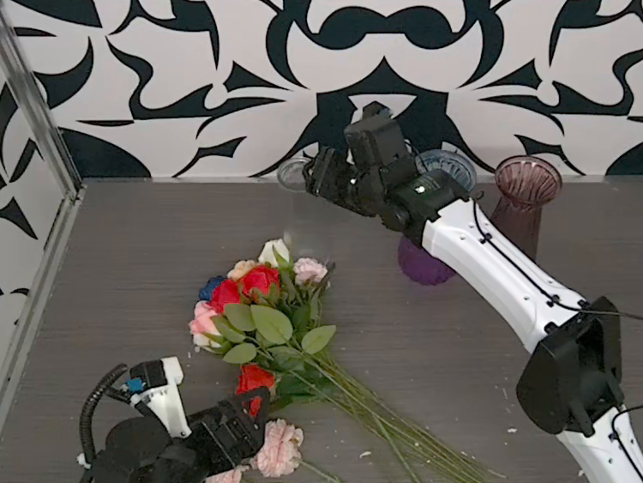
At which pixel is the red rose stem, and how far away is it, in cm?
(252, 377), 92.8 cm
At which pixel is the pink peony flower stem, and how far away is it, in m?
(279, 466), 0.863 m
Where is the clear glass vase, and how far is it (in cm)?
(290, 176), 93.4 cm
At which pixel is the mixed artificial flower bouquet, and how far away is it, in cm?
(329, 434), 91.8 cm
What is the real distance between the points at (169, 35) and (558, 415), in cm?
81.0
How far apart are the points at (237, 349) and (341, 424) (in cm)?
18.4
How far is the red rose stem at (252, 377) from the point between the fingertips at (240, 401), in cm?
12.8
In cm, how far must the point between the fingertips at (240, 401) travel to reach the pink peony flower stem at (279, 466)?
12.5
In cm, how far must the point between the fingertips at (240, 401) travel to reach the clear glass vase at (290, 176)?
32.5
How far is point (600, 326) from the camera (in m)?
0.63
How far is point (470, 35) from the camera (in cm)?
106.2
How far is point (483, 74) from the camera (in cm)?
112.4
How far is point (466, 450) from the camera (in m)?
0.91
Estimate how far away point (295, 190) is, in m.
0.96
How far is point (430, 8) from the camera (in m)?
1.03
